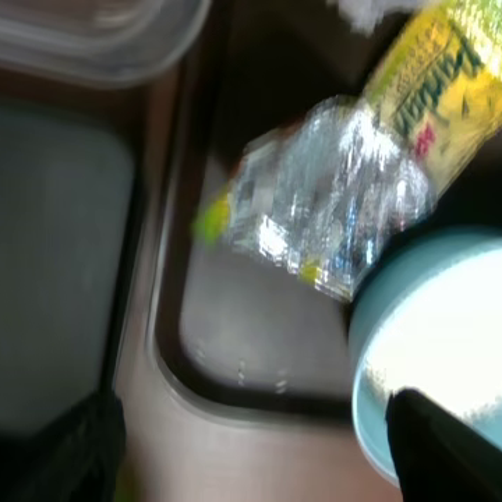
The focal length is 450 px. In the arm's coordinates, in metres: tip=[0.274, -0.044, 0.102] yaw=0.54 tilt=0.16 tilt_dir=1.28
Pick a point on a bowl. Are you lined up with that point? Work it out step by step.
Bowl: pixel (501, 347)
Going straight down, the gripper lands at: (220, 241)
Offset right in the picture ≈ 0.140 m
Offset up in the picture ≈ -0.057 m
Picture right, in the arm's axes = (cos(yaw), sin(yaw)) = (cos(0.54), sin(0.54)) = (0.858, 0.514)
Picture up, in the arm's axes = (-sin(yaw), cos(yaw)) = (-0.514, 0.858)
Move = offset right · picture right + offset up · picture up = 0.140 · (0.858, 0.514) + (-0.057) · (-0.514, 0.858) = (0.149, 0.023) m
New position = tip + move = (0.274, -0.044) + (0.149, 0.023) = (0.423, -0.021) m
Length of the move = √(0.149² + 0.023²) = 0.151 m
Lined up (within 0.02 m)? 0.151 ≥ 0.02, so no
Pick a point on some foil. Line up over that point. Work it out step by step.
Foil: pixel (326, 209)
Going straight down, the gripper lands at: (220, 241)
Offset right in the picture ≈ 0.042 m
Offset up in the picture ≈ 0.018 m
Picture right, in the arm's axes = (cos(yaw), sin(yaw)) = (cos(0.54), sin(0.54)) = (0.858, 0.514)
Picture up, in the arm's axes = (-sin(yaw), cos(yaw)) = (-0.514, 0.858)
Move = offset right · picture right + offset up · picture up = 0.042 · (0.858, 0.514) + 0.018 · (-0.514, 0.858) = (0.027, 0.037) m
New position = tip + move = (0.274, -0.044) + (0.027, 0.037) = (0.301, -0.007) m
Length of the move = √(0.027² + 0.037²) = 0.046 m
Already lined up (within 0.02 m)? 0.046 ≥ 0.02, so no
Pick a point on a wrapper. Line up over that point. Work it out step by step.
Wrapper: pixel (459, 77)
Going straight down, the gripper lands at: (220, 241)
Offset right in the picture ≈ 0.098 m
Offset up in the picture ≈ 0.070 m
Picture right, in the arm's axes = (cos(yaw), sin(yaw)) = (cos(0.54), sin(0.54)) = (0.858, 0.514)
Picture up, in the arm's axes = (-sin(yaw), cos(yaw)) = (-0.514, 0.858)
Move = offset right · picture right + offset up · picture up = 0.098 · (0.858, 0.514) + 0.070 · (-0.514, 0.858) = (0.048, 0.110) m
New position = tip + move = (0.274, -0.044) + (0.048, 0.110) = (0.322, 0.066) m
Length of the move = √(0.048² + 0.110²) = 0.120 m
Already lined up (within 0.02 m)? 0.120 ≥ 0.02, so no
